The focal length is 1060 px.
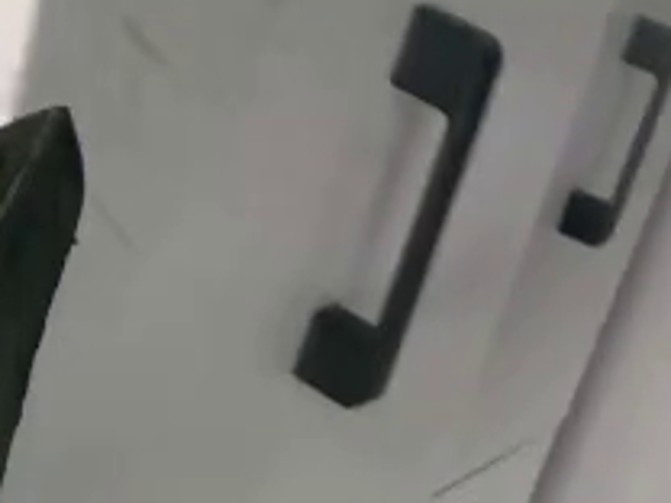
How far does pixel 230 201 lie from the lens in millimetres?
275

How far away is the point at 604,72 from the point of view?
1.401ft

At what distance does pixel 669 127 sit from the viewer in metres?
0.513

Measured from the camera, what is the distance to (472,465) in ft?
1.668

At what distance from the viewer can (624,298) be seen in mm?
681

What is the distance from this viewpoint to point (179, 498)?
318 millimetres

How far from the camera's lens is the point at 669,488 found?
2.201ft

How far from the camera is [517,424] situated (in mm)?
550

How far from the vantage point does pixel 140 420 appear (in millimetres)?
287
